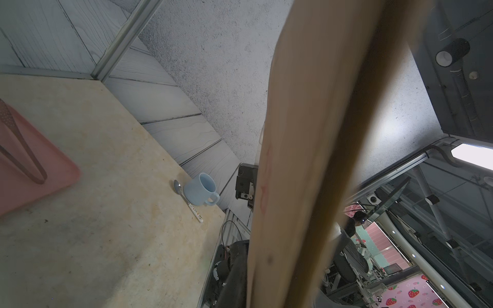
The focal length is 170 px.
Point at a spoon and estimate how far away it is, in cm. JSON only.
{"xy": [178, 190], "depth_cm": 65.2}
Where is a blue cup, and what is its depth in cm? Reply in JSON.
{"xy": [199, 189], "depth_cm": 66.4}
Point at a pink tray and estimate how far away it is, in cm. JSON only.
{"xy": [55, 163], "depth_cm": 38.2}
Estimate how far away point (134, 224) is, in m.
0.45
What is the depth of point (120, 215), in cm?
43.4
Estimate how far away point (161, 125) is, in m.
0.73
